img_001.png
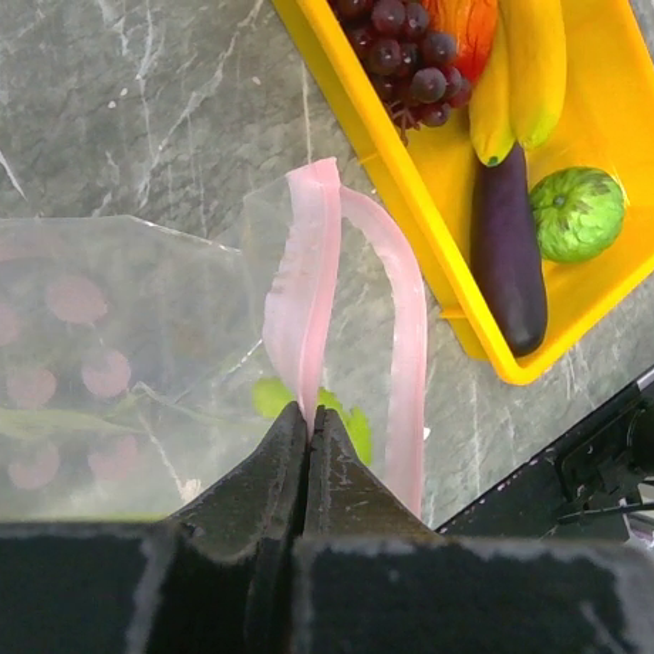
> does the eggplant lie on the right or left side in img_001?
Right.
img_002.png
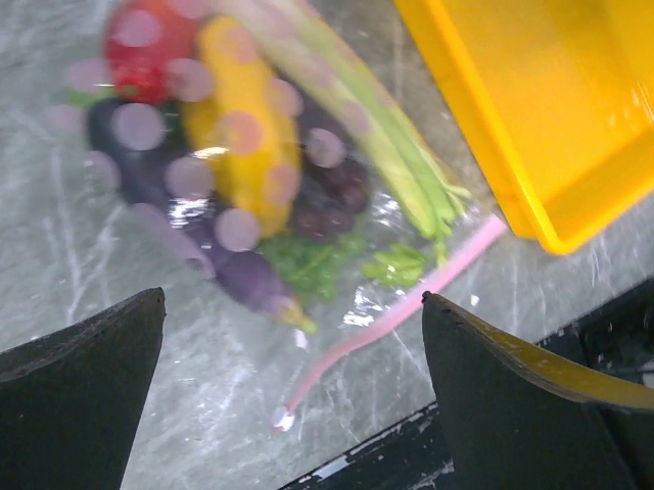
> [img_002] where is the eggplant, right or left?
Left.
